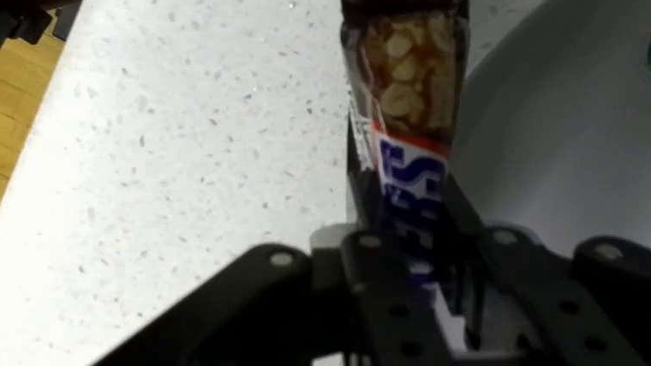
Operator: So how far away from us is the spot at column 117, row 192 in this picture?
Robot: 9.6 inches.
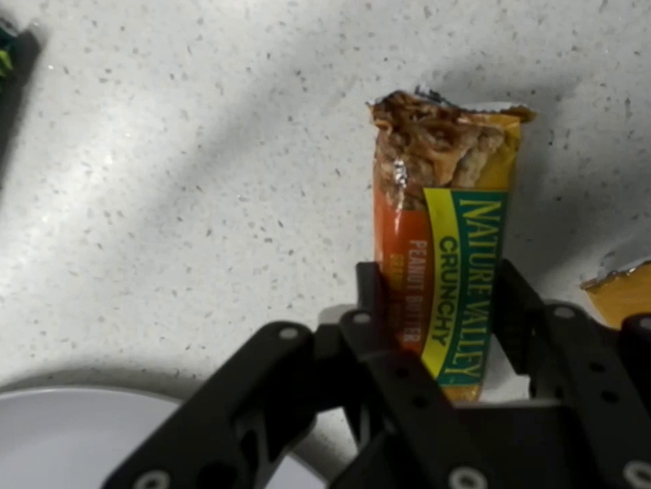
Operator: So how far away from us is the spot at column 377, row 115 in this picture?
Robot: 5.5 inches.
